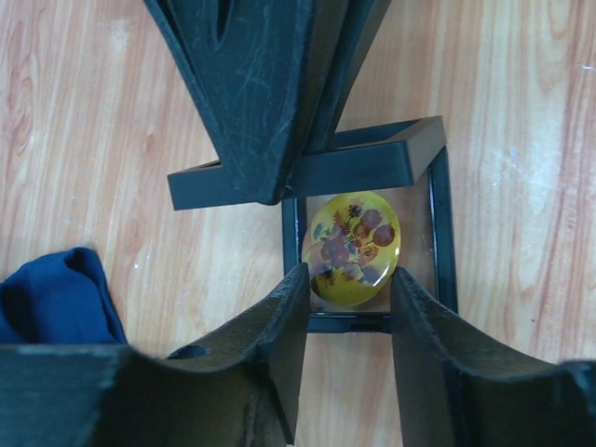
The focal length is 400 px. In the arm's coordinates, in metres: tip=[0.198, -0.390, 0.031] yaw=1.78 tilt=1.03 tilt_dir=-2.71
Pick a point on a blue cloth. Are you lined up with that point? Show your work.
Blue cloth: at (49, 306)
Going straight down, the gripper lands at: (350, 274)
Gap right in the picture ≈ -0.174 m
Gap up in the picture ≈ -0.020 m
Picture right, in the arm's axes = (cos(yaw), sin(yaw)) = (cos(1.78), sin(1.78)) = (-0.208, 0.978)
Picture up, in the arm's axes = (-sin(yaw), cos(yaw)) = (-0.978, -0.208)
Move = gap right * picture right + gap up * picture up = -0.174 * (-0.208, 0.978) + (-0.020) * (-0.978, -0.208) = (0.056, -0.166) m
Target = tip + move = (0.198, -0.390) + (0.056, -0.166) = (0.254, -0.556) m
Length of the move = sqrt(0.056^2 + (-0.166)^2) = 0.175 m
Lined up (within 0.02 m)? 0.175 >= 0.02, so no
